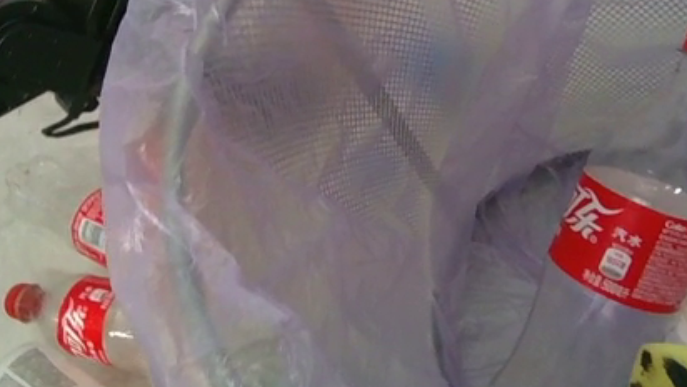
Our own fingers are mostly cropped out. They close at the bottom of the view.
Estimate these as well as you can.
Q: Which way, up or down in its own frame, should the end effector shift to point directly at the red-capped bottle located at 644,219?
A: down
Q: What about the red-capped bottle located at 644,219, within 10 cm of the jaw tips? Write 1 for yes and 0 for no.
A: 0
